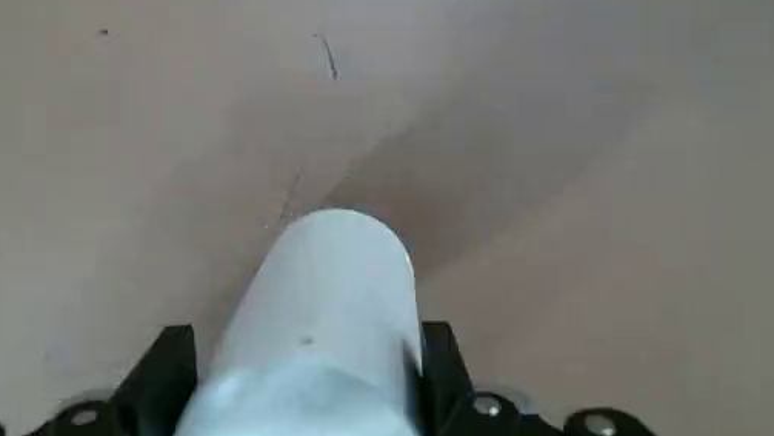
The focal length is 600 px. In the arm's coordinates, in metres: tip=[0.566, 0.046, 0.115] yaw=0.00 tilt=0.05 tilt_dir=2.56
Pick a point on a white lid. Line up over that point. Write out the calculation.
White lid: at (310, 362)
Where the gripper would land: (311, 340)
Error right in the image ≈ 0.004 m
Error up in the image ≈ 0.014 m (as if seen from straight overhead; perspective puts the point's pixel below the landing spot)
Image right, in the arm's axes = (cos(yaw), sin(yaw)) = (cos(0.00), sin(0.00)) = (1.000, 0.000)
Image up, in the arm's axes = (-sin(yaw), cos(yaw)) = (0.000, 1.000)
Move = error right · image right + error up · image up = 0.004 · (1.000, 0.000) + 0.014 · (0.000, 1.000) = (0.004, 0.014) m
Goal = tip + move = (0.566, 0.046) + (0.004, 0.014) = (0.570, 0.060) m
Length of the move = √(0.004² + 0.014²) = 0.015 m
Lined up to begin with (within 0.02 m)? 0.015 < 0.02, so yes
